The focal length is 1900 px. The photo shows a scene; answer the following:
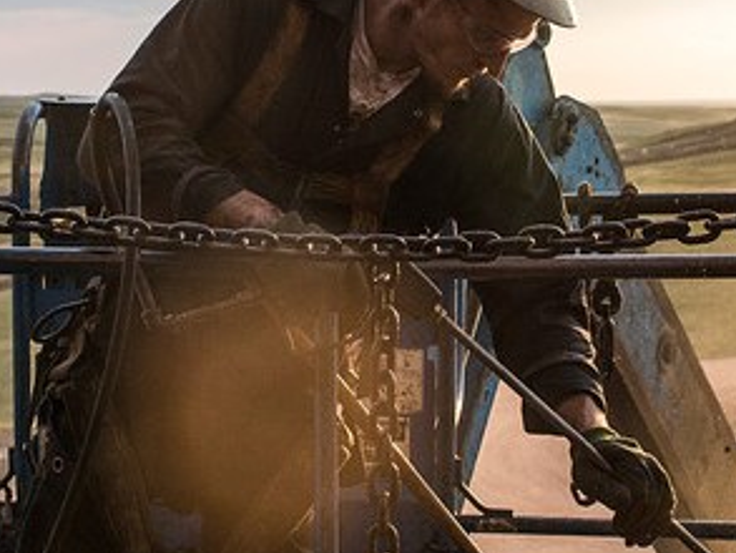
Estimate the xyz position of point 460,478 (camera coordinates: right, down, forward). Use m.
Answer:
(0.27, 0.60, 5.59)

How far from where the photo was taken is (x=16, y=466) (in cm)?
526

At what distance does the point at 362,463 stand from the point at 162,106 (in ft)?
3.13

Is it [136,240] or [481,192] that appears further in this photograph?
[481,192]

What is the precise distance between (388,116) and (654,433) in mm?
2952

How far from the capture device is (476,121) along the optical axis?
478 cm

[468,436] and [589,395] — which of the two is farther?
[468,436]

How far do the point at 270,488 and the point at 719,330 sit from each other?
27.3 metres

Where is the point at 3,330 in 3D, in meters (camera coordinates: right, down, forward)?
(-5.86, 0.87, 30.69)

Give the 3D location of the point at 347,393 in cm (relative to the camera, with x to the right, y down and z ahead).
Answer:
(-4, 25, 398)

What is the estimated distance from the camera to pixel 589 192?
6000mm

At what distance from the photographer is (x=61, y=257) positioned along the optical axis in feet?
12.8

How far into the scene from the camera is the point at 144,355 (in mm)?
4511

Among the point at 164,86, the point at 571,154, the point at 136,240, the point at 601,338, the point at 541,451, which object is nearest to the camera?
the point at 136,240

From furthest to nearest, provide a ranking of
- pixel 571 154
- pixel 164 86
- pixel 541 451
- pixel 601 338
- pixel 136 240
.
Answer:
pixel 541 451 → pixel 571 154 → pixel 601 338 → pixel 164 86 → pixel 136 240

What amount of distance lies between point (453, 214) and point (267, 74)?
0.62 metres

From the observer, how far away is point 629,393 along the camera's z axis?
710 centimetres

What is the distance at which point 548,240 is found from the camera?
3.53m

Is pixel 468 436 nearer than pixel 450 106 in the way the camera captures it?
No

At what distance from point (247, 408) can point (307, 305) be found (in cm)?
78

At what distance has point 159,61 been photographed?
4502mm

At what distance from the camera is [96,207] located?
5105mm

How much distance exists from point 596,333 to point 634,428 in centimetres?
147
